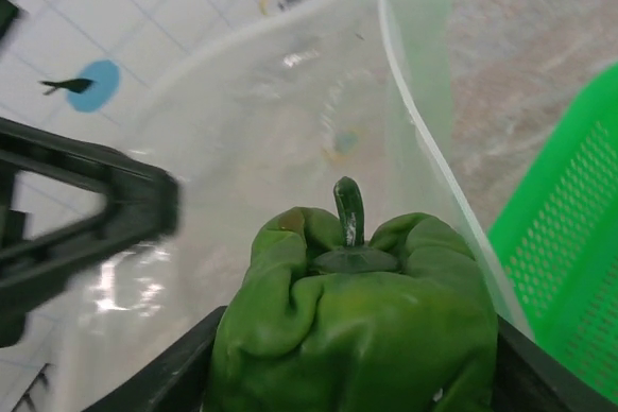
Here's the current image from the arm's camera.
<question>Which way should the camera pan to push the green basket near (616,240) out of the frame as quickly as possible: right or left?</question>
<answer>Left</answer>
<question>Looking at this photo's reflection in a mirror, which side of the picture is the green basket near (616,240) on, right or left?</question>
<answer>Left</answer>
